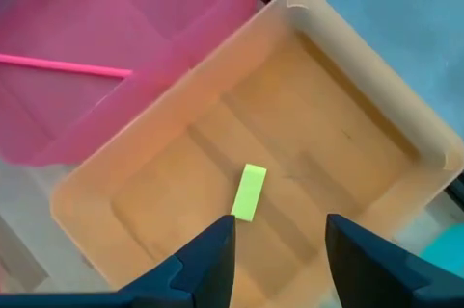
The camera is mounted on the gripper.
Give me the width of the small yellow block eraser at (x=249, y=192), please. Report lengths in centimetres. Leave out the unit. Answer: 2.0
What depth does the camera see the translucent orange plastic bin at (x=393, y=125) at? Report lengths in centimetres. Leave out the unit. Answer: 28.3
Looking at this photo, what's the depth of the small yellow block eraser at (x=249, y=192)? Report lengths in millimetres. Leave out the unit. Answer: 277
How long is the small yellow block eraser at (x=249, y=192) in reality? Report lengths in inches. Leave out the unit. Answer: 2.0
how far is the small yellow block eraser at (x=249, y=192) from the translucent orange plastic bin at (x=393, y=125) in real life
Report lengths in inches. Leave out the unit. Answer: 5.7
